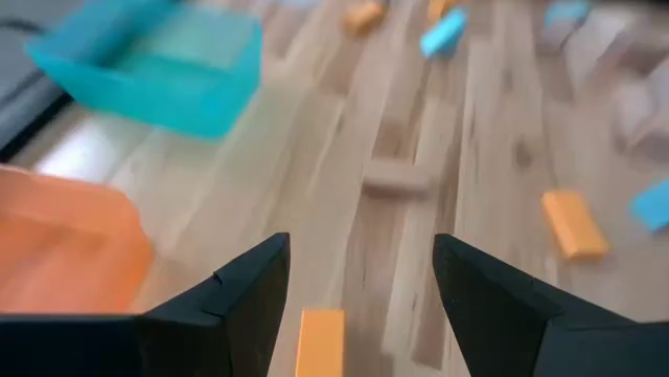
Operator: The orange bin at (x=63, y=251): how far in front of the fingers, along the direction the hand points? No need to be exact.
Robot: ~0.14 meters.
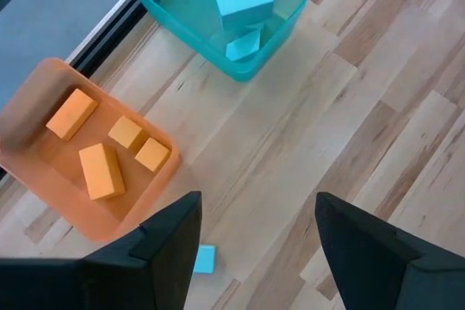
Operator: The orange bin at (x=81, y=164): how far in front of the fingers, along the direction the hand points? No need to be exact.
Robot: ~0.20 meters.
